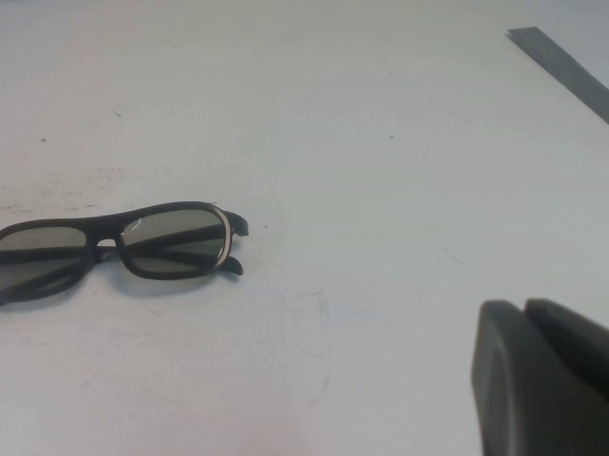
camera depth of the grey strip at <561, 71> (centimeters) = 50.2
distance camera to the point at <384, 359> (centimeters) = 27.4
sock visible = no
